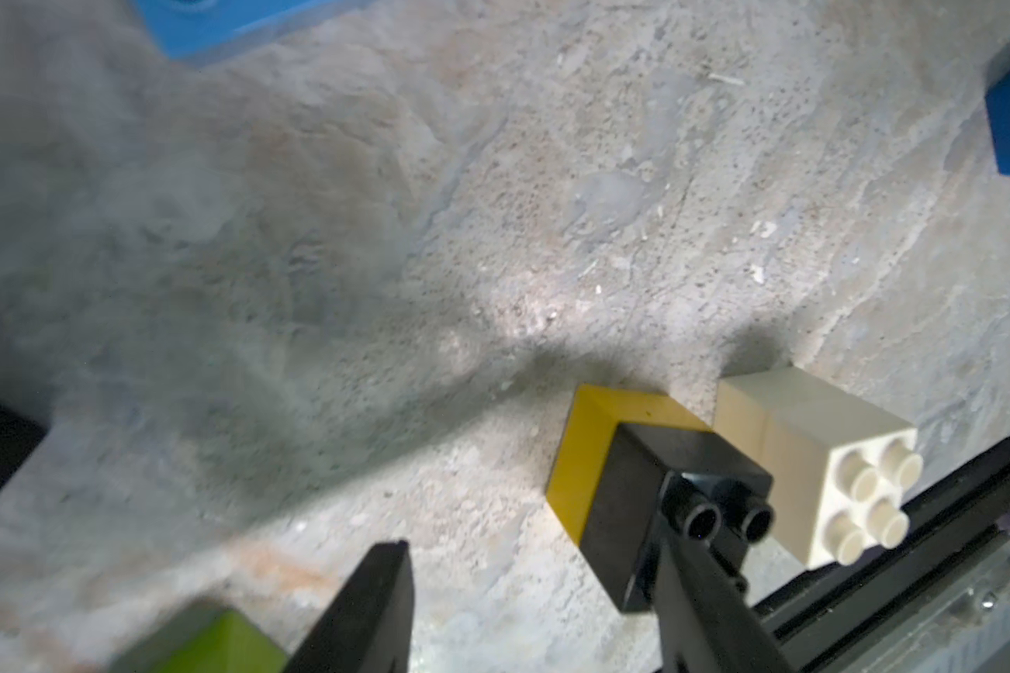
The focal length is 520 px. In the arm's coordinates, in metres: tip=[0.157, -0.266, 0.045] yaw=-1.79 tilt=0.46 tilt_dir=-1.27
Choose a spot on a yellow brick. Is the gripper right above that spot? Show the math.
Yellow brick: at (583, 456)
Going straight down, the gripper lands at: (474, 453)
Offset right in the image: about 0.024 m
Offset up in the image: about -0.001 m
Image right, in the arm's axes = (cos(yaw), sin(yaw)) = (cos(-1.79), sin(-1.79)) = (-0.217, -0.976)
Image up, in the arm's axes = (-sin(yaw), cos(yaw)) = (0.976, -0.217)
Move = offset right * image right + offset up * image up = 0.024 * (-0.217, -0.976) + (-0.001) * (0.976, -0.217) = (-0.006, -0.023) m
Goal = tip + move = (0.157, -0.266) + (-0.006, -0.023) = (0.151, -0.289) m
Distance to move = sqrt((-0.006)^2 + (-0.023)^2) = 0.024 m
Lined up (within 0.02 m)? 0.024 >= 0.02, so no
